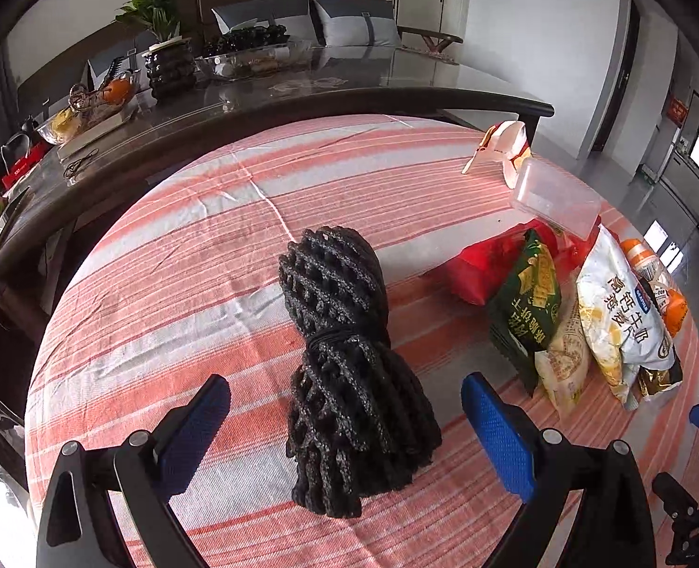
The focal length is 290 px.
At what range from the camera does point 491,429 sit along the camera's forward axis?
79mm

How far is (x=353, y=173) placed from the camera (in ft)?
0.769

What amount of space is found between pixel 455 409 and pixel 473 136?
1.140 ft

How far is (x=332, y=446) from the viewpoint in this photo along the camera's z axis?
0.240 ft

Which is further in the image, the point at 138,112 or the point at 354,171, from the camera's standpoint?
the point at 138,112

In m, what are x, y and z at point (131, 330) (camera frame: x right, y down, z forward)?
(-0.131, 0.026, 0.134)

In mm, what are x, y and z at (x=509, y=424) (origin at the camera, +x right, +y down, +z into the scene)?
(49, 42, 70)

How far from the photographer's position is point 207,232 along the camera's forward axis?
18.4 centimetres

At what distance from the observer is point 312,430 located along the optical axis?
0.078m

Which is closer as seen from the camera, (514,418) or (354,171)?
(514,418)

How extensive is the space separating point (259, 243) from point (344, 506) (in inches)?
6.13

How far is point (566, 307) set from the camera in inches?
5.31

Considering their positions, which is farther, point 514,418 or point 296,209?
point 296,209

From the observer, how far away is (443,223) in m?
0.198

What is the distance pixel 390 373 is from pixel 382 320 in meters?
0.025

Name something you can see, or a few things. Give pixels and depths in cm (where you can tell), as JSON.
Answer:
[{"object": "red plastic bag", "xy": [478, 268], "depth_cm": 13.6}, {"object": "striped tablecloth", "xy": [183, 277], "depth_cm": 16.0}, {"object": "clear plastic box", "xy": [555, 200]}, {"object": "white snack bag", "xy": [621, 314]}, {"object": "green snack bag", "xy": [527, 305], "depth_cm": 12.7}, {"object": "potted plant", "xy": [164, 47]}]

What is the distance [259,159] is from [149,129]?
0.211 metres

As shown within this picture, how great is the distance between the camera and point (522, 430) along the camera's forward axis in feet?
0.217
